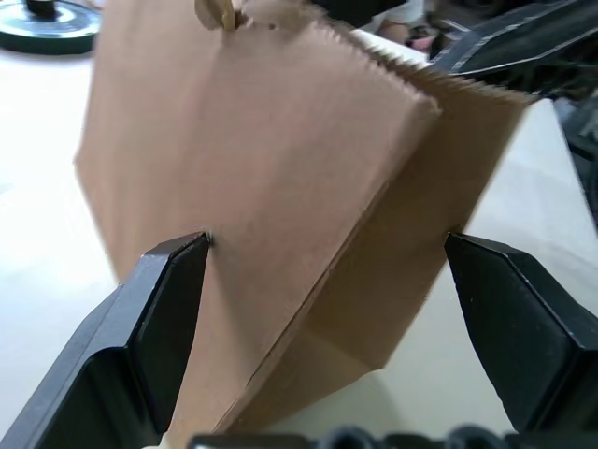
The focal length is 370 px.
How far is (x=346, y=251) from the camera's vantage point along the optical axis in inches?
3.05

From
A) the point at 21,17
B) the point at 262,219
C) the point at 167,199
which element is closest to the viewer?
the point at 262,219

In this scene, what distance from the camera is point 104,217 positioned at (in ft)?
0.65

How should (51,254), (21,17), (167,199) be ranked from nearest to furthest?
(167,199)
(51,254)
(21,17)

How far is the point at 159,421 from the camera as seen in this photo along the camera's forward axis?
0.227 feet

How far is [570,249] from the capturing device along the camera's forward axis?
0.29 metres

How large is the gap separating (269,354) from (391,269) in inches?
1.51

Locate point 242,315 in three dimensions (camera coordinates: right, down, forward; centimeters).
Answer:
(-1.5, 2.3, 9.6)

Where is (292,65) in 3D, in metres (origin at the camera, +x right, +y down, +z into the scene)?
(-0.001, -0.038, 0.086)

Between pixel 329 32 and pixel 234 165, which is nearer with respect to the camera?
pixel 329 32

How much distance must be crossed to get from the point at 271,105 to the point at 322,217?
0.106 feet

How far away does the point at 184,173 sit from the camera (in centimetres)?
11.8

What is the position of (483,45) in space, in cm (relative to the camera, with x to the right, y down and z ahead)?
(4.4, -4.3, 8.7)

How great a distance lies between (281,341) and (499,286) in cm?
5.0

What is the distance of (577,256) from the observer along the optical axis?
0.28 metres

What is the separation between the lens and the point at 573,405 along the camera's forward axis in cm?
6.2

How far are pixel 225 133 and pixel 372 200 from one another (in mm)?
51

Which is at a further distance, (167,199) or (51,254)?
(51,254)

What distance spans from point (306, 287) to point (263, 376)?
0.101 feet

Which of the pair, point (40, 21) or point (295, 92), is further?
point (40, 21)

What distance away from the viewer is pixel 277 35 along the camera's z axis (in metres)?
0.09

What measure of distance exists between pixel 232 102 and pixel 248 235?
0.04 m

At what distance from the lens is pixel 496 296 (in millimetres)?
79
